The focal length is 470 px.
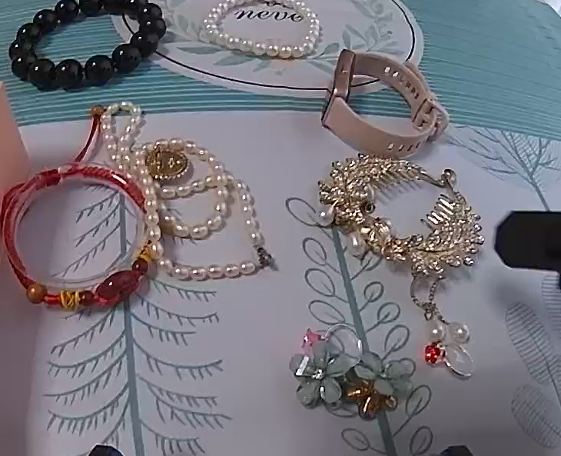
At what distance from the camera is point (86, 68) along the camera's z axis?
0.218 m

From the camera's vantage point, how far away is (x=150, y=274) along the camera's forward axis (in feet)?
0.569

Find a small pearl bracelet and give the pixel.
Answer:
[260, 24]

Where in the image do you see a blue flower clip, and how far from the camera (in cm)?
(348,376), 16.5 cm

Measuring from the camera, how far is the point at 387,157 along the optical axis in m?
0.228

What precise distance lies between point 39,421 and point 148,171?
10.8cm

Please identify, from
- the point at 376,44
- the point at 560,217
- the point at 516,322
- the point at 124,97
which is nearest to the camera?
the point at 560,217

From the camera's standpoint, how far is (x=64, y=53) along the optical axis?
0.784 feet

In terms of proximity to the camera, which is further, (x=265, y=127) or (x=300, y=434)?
(x=265, y=127)

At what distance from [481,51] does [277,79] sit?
179mm

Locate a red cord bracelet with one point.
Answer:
[80,241]

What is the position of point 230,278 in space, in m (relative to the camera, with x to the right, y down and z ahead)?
(-0.019, 0.019, 0.179)

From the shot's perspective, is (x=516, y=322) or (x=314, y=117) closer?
(x=516, y=322)

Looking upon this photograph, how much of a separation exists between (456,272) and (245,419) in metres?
0.114

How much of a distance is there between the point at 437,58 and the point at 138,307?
254 mm

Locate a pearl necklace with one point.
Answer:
(202, 211)

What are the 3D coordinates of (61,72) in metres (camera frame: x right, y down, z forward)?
(-0.108, -0.083, 0.213)

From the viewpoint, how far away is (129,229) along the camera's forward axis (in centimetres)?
18.2

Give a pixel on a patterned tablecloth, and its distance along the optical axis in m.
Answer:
(217,372), 0.158 m

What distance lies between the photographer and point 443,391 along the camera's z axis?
169 millimetres

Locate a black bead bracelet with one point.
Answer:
(86, 38)

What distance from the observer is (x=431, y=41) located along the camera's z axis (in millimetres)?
311

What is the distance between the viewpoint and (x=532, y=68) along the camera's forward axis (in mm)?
331
